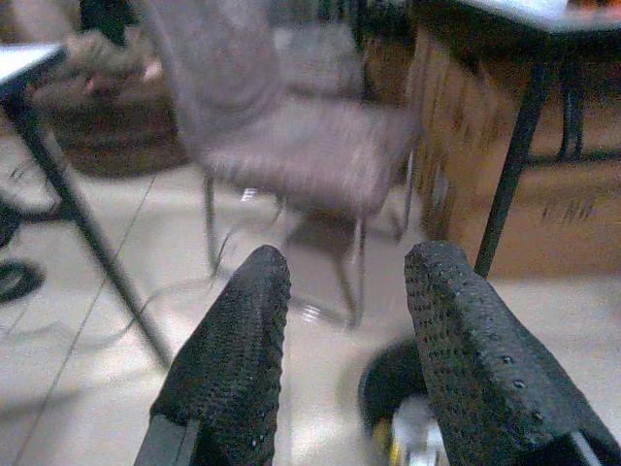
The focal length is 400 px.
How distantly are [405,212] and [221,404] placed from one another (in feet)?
3.938

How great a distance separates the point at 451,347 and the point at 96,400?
3.260 ft

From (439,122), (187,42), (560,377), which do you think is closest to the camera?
(560,377)

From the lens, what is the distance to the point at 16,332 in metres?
1.004

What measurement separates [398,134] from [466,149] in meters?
0.157

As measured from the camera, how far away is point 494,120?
0.730 m

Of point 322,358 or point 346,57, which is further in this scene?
point 346,57

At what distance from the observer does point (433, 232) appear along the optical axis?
44.08 inches

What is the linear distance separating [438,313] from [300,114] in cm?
92.3

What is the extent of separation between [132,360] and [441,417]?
3.249 feet

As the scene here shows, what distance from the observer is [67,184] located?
0.584 m

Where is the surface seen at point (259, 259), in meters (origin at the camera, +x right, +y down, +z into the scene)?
(-0.012, 0.006, 0.090)

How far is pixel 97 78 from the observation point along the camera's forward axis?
1.266m

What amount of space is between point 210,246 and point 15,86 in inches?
25.68

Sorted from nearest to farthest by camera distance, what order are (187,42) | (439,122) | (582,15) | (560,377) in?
1. (560,377)
2. (582,15)
3. (187,42)
4. (439,122)

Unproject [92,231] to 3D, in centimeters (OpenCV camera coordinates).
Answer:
(-36.5, -0.5, 64.9)

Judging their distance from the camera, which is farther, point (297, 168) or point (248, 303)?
point (297, 168)

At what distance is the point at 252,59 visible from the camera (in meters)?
0.920

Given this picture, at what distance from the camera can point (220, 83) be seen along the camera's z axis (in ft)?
2.782

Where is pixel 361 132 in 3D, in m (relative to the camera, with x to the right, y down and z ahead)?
(0.107, -0.223, 0.859)

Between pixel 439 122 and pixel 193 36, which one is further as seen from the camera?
pixel 439 122

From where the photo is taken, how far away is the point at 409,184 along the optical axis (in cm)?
104.7

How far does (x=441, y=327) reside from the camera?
0.076 metres
